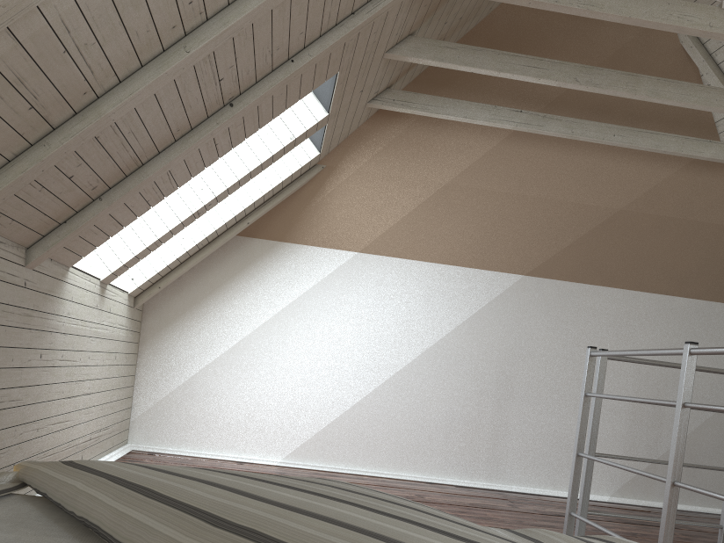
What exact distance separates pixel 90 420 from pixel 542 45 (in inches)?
111

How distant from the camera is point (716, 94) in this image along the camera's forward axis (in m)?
3.39

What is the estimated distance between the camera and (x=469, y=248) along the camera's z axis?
15.1ft

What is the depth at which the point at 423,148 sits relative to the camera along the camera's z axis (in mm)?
4287

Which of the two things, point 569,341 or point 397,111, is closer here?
point 397,111

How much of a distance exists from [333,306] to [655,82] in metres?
2.06

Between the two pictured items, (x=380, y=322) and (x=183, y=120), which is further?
(x=380, y=322)

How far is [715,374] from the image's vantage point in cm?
476

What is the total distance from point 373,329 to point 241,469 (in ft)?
3.74

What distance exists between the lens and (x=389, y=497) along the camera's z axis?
23.6 inches

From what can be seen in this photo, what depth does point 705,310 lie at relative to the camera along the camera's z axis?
15.7 ft

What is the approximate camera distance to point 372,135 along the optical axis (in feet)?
13.9

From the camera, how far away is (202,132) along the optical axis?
2.45 m

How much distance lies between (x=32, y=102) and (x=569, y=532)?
101 inches

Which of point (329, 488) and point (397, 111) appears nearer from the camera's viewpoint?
point (329, 488)

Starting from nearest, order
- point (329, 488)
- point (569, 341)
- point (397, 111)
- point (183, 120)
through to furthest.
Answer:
point (329, 488) < point (183, 120) < point (397, 111) < point (569, 341)

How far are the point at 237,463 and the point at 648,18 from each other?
295 cm

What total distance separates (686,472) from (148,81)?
4.12 m

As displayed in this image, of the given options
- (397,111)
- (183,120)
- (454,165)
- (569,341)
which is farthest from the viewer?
(569,341)

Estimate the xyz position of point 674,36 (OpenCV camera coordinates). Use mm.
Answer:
(1533, -1137, 4036)

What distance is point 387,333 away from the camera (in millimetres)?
4553

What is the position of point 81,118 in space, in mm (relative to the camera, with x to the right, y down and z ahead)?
(-636, -342, 1812)

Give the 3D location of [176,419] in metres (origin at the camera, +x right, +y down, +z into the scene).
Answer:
(-1.07, 0.85, 4.36)
